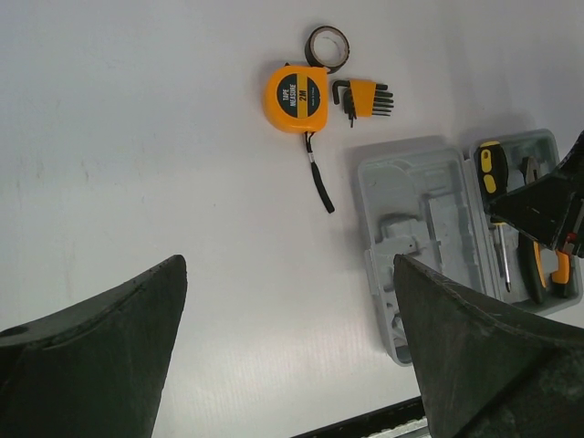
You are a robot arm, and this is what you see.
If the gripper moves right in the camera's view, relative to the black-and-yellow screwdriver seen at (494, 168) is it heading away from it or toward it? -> toward it
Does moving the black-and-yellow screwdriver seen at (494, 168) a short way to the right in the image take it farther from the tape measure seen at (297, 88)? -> yes
